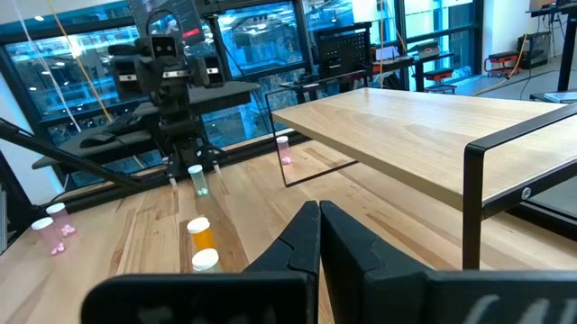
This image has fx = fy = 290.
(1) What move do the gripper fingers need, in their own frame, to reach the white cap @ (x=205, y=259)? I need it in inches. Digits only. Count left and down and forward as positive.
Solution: [+4.1, +5.6, +5.9]
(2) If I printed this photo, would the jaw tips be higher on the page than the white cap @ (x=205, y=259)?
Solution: yes
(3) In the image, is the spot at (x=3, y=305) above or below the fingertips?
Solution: below
